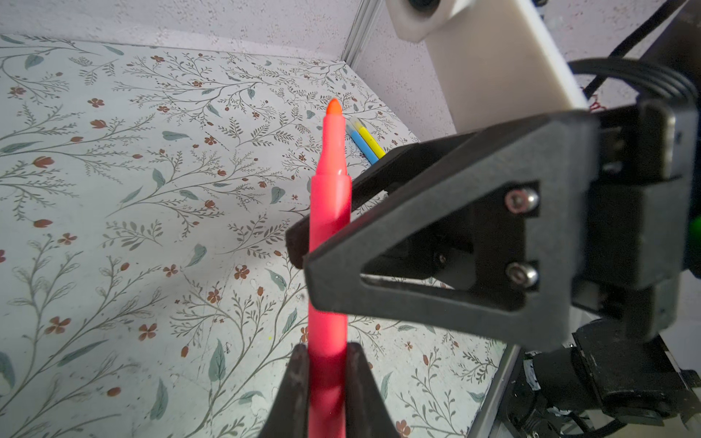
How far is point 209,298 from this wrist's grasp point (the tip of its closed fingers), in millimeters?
199

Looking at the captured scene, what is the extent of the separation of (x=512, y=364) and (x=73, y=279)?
52.6 cm

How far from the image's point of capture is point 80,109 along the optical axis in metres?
0.31

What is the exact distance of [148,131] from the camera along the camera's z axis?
33.1 centimetres

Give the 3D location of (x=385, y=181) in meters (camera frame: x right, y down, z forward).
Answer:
(0.026, -0.016, 0.118)

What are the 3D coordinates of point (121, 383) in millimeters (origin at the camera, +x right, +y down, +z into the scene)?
(-164, 124, 194)

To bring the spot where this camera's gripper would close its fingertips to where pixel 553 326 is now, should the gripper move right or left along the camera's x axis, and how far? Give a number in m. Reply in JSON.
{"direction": "right", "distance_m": 0.068}

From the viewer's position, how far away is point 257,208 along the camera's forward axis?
33.0 cm

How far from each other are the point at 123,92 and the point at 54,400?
13.93 inches

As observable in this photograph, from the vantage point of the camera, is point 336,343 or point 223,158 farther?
point 223,158

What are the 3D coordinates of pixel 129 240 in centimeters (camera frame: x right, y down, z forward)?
(-20.4, 2.3, 25.1)

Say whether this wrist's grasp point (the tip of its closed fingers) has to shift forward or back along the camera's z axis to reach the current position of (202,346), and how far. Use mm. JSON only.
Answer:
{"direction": "forward", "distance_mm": 132}

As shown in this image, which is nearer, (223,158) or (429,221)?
(429,221)

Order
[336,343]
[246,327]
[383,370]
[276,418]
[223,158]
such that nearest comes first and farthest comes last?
[276,418]
[336,343]
[246,327]
[383,370]
[223,158]

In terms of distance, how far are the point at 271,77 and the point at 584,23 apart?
1.885 feet

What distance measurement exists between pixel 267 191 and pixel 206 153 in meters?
0.10

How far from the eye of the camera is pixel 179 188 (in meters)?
0.30

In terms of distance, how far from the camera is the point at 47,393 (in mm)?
176

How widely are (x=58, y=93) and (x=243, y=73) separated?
0.913 feet

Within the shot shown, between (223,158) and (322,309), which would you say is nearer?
(322,309)

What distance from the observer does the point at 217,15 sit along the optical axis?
1.638 ft

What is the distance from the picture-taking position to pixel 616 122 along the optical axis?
71 mm

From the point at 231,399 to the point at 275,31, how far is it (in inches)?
26.87

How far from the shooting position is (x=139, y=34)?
44.3 centimetres

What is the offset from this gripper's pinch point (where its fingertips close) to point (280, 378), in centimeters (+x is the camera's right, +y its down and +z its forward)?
(-4.7, 9.5, 14.1)

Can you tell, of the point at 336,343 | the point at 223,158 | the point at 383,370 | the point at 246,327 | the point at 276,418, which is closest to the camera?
the point at 276,418

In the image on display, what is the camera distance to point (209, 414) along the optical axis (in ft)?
0.67
